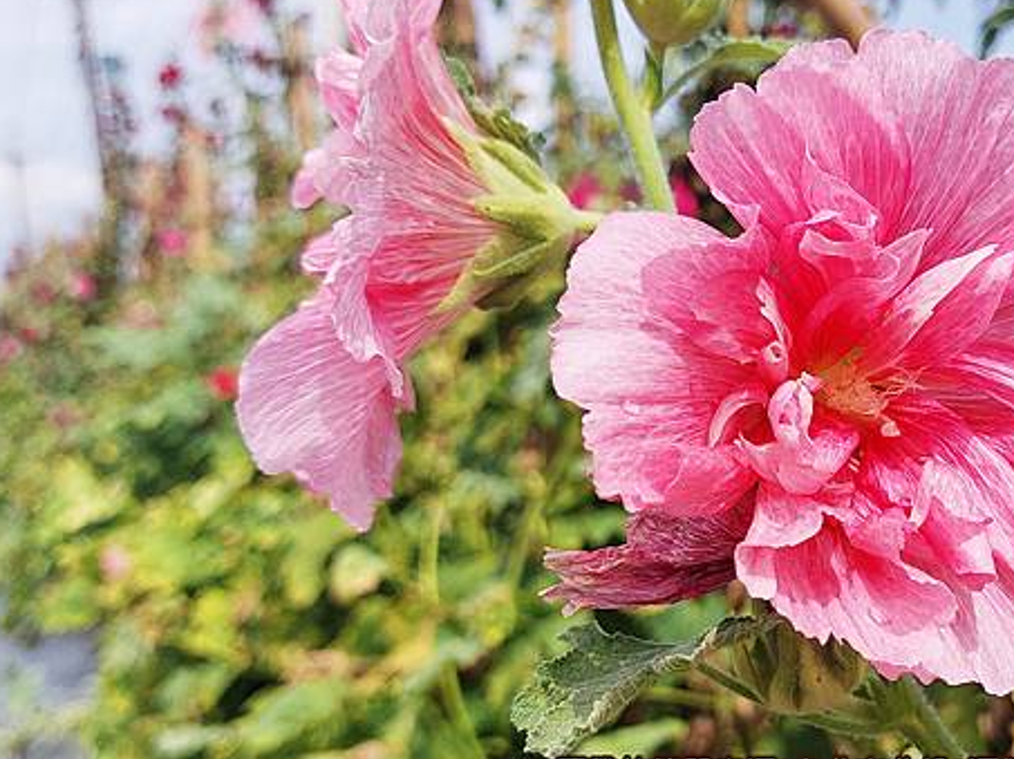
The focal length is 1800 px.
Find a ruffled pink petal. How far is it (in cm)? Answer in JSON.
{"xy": [648, 366], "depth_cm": 26.3}
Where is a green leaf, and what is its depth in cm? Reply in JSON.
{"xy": [605, 681], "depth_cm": 28.0}
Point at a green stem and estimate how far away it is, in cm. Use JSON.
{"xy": [621, 77], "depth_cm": 31.5}
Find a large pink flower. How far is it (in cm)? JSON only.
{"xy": [889, 359], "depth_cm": 27.0}
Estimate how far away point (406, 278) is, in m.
0.309
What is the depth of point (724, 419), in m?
0.261
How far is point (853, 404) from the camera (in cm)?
27.2
